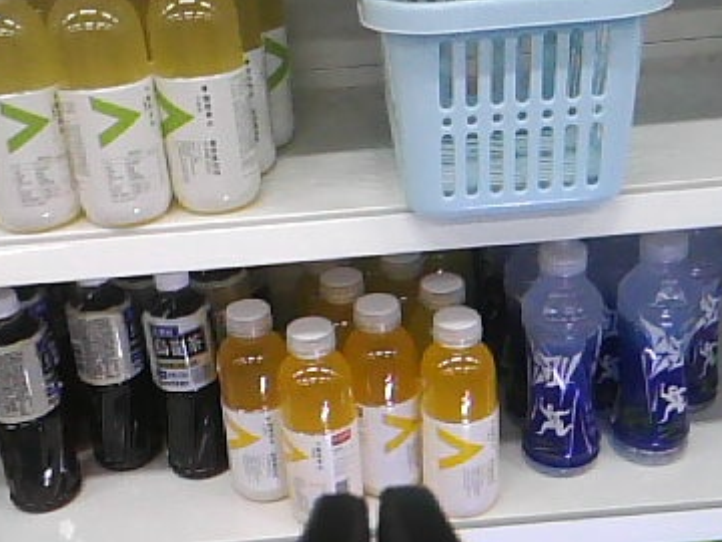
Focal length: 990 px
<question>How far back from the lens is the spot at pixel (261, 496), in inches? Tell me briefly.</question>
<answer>The camera sees the spot at pixel (261, 496) at a depth of 34.7 inches.</answer>
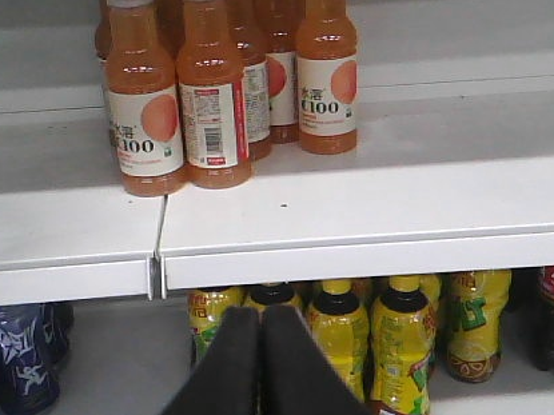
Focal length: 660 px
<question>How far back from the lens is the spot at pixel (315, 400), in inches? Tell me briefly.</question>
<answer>The camera sees the spot at pixel (315, 400) at a depth of 3.3 inches.</answer>
